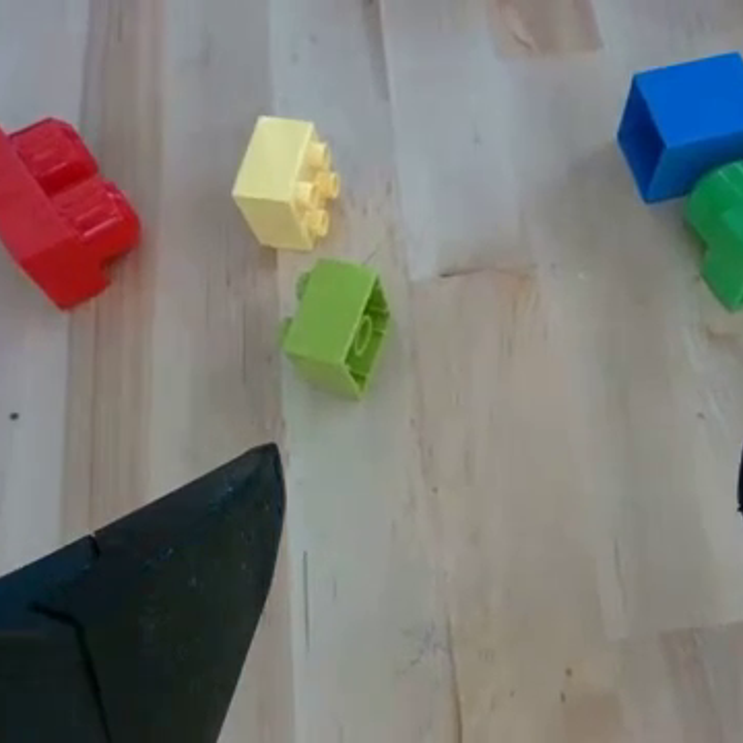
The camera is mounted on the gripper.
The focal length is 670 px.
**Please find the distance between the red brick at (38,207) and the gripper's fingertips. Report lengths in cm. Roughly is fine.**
19 cm

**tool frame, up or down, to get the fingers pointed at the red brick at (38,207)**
up

